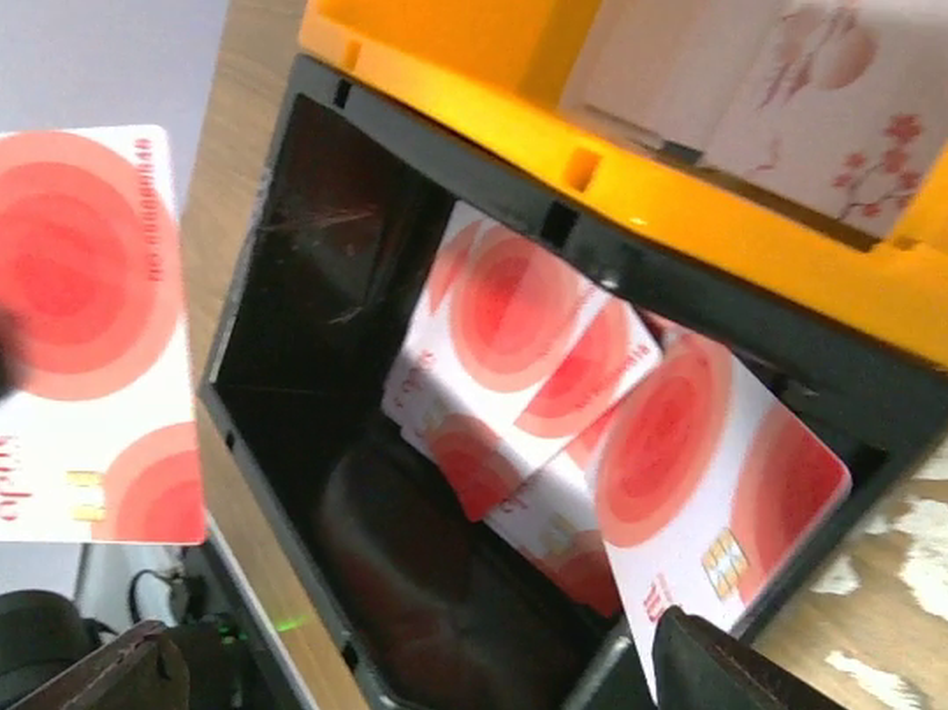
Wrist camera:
Query: How far the fingers are from the yellow plastic bin at pixel [482, 65] (cm)? A rough figure will do. Say it as you would aloud.
Result: Nineteen centimetres.
Query: Current distance from fingertips to the red-and-white card at pixel [53, 224] (cm)? A rough figure will do. Say it as you would aloud.
Result: Eleven centimetres.
